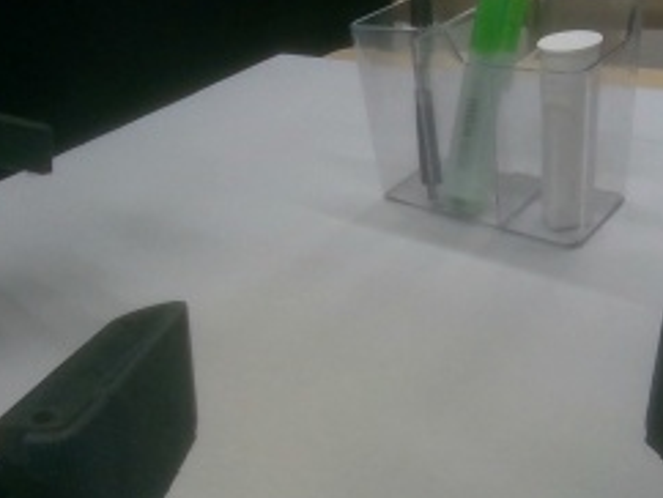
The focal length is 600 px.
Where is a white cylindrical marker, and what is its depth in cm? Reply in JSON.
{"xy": [571, 50], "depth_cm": 24.6}
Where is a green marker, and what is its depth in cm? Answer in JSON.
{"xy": [469, 173], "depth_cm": 30.2}
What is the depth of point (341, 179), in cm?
39.3
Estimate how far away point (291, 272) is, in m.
0.314
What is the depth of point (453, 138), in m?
0.297
